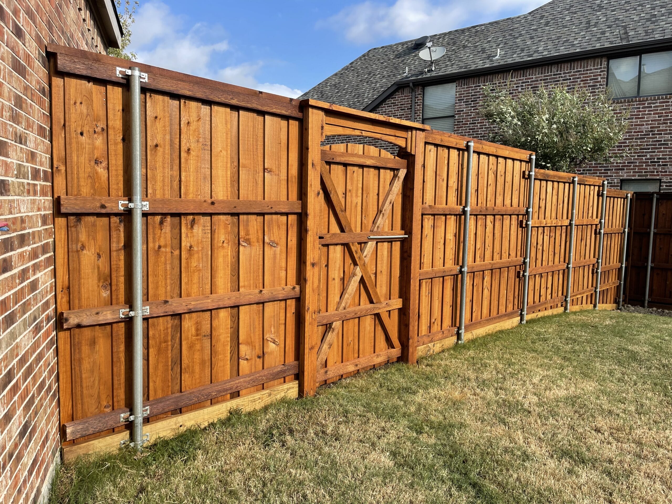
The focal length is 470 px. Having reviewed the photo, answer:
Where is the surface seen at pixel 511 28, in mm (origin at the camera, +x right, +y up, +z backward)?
(5841, 7432, -15703)

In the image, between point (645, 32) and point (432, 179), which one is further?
point (645, 32)

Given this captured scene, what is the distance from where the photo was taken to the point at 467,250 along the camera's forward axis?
6.14 meters

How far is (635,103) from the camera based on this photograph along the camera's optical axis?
12.1 meters

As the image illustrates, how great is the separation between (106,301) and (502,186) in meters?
5.48

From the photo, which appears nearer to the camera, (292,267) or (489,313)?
(292,267)

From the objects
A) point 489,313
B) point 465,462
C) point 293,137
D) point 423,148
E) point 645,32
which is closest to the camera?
point 465,462

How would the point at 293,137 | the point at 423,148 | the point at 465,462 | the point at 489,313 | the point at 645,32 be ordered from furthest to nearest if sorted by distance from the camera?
the point at 645,32 > the point at 489,313 > the point at 423,148 > the point at 293,137 > the point at 465,462

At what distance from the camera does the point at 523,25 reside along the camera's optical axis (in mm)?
15469

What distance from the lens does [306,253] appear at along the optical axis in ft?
13.4

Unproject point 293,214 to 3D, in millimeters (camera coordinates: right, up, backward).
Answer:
(-367, 320, -4035)

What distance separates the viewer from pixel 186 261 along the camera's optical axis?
337cm

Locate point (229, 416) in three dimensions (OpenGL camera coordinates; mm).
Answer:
(-828, -1280, -3678)

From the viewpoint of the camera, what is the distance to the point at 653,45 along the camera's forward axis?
11656mm

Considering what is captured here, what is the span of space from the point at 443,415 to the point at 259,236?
85.5 inches

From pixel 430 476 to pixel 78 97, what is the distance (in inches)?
127

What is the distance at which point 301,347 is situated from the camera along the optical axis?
4195 mm

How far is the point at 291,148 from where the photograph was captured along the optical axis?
3.97 metres

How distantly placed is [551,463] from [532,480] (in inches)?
12.9

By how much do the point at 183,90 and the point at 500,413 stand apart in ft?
11.9

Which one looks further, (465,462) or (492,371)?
(492,371)

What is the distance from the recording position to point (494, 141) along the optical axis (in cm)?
1273

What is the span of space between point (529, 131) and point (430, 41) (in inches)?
339
